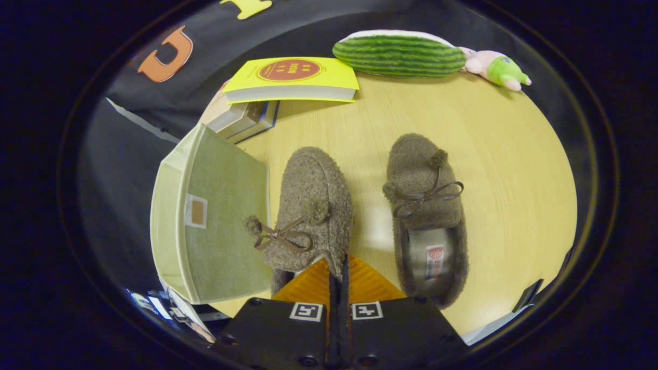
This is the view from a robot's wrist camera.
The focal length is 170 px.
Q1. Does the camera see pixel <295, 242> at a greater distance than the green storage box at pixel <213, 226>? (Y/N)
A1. N

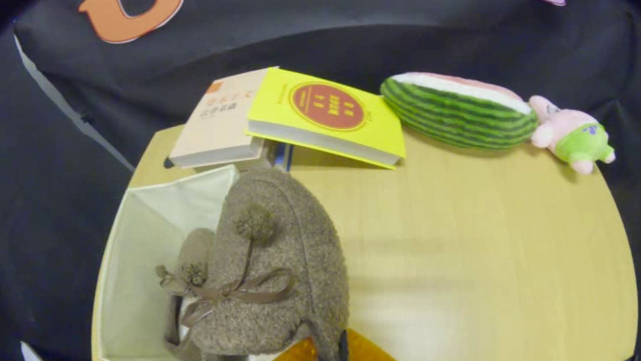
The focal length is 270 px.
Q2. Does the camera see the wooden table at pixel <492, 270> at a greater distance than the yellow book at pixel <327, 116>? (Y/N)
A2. N

